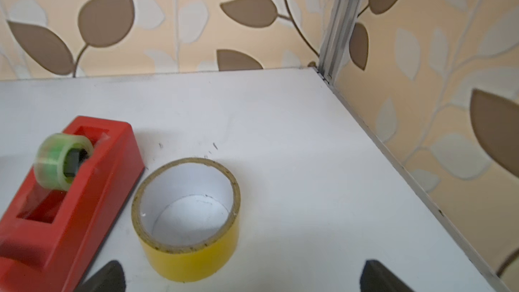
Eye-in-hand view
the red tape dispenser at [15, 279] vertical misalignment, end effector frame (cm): 5.0 down
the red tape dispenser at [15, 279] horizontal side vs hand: left
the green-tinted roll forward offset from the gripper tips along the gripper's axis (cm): 10.8
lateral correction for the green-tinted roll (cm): 14.9 left
